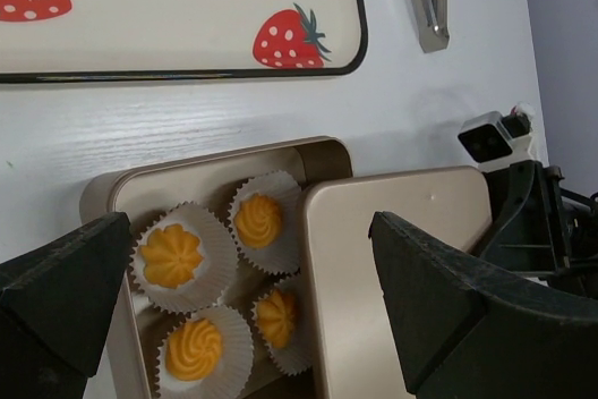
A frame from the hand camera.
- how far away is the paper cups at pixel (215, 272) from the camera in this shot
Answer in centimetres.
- 30.4 centimetres
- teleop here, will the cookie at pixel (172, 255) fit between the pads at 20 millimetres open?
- nope
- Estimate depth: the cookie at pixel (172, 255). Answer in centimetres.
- 28.9 centimetres
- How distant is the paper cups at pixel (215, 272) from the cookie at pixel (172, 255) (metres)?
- 0.034 metres
